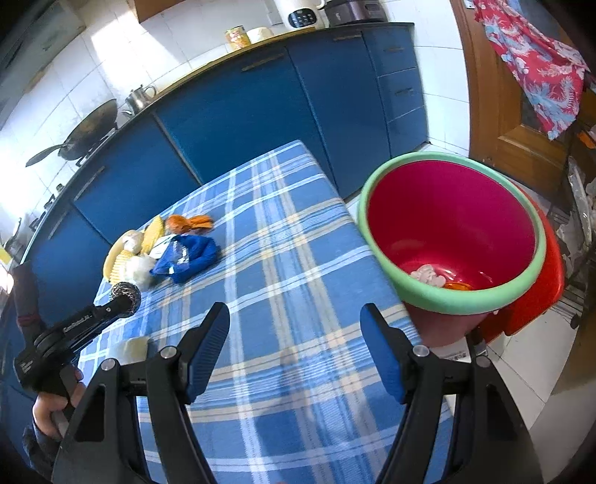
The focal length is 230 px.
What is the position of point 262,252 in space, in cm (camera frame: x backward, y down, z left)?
(-25.0, 0.7, 3.8)

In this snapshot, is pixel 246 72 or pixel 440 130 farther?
pixel 440 130

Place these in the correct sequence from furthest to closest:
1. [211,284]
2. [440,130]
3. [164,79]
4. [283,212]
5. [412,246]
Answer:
[440,130] → [164,79] → [412,246] → [283,212] → [211,284]

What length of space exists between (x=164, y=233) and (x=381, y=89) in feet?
3.347

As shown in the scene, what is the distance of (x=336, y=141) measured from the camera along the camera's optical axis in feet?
2.774

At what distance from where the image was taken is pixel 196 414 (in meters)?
0.149

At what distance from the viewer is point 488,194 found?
246mm

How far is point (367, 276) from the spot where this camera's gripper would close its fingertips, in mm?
83

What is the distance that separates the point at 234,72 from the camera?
522mm

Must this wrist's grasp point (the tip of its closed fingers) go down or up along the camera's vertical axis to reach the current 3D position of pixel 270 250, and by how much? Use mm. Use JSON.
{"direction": "up", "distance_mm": 32}

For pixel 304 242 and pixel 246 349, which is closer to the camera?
pixel 246 349

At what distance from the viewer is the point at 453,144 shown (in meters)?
1.012

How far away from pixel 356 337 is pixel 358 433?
0.241ft

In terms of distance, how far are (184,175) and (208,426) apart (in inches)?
26.51

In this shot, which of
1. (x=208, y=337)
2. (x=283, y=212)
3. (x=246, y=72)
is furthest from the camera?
(x=246, y=72)

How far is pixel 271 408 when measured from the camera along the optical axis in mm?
140

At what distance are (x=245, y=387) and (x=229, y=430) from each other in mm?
42

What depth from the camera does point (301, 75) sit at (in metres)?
0.625

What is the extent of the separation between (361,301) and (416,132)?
129.6cm

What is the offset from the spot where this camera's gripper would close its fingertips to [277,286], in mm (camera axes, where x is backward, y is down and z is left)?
(-85, 2, 19)

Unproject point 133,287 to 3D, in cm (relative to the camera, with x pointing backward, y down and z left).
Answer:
(-23.2, 5.2, 20.7)

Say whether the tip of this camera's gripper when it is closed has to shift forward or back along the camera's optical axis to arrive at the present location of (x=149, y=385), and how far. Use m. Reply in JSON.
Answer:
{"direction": "back", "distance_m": 0.075}

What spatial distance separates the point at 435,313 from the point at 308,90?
0.787 m

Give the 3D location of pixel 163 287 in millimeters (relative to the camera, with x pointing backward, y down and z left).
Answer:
(-283, 59, 191)

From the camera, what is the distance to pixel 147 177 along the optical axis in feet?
1.847

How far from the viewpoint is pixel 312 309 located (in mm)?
186

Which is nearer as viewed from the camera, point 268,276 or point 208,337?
point 208,337
